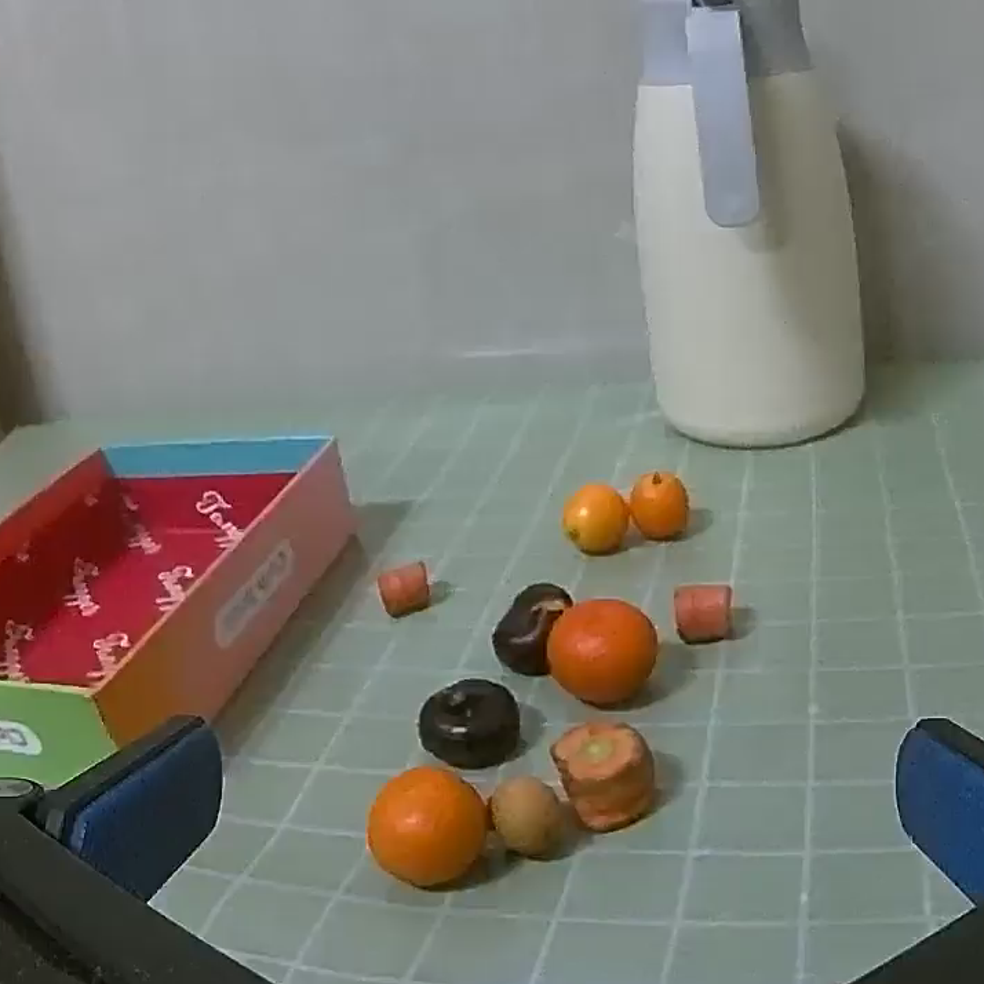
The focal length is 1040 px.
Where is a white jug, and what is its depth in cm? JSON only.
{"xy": [751, 287], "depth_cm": 54.2}
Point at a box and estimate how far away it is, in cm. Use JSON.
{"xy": [131, 593], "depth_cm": 53.0}
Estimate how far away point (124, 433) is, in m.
0.800
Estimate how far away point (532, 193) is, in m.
0.709
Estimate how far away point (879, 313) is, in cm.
68.4
